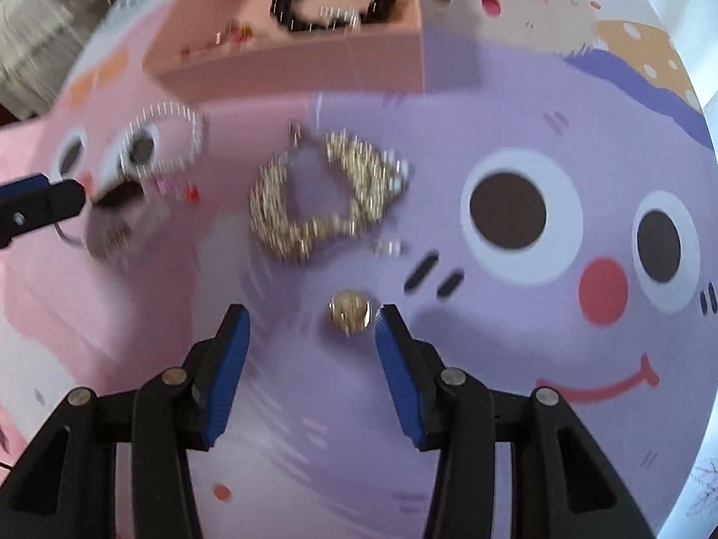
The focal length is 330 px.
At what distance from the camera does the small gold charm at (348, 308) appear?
14.6 cm

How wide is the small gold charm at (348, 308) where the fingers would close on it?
1.8 cm

